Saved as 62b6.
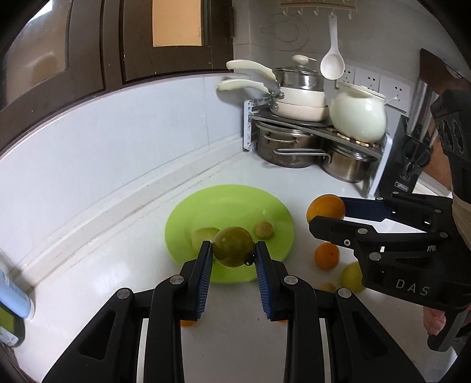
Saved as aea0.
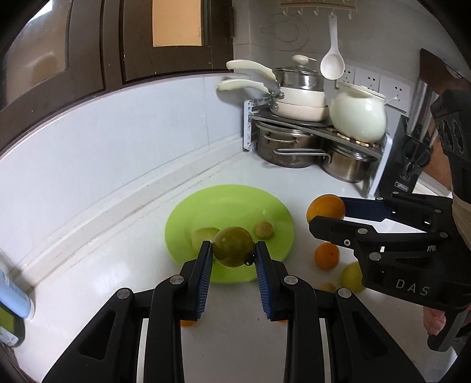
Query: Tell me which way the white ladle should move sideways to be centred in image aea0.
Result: Left
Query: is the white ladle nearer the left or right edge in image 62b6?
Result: Right
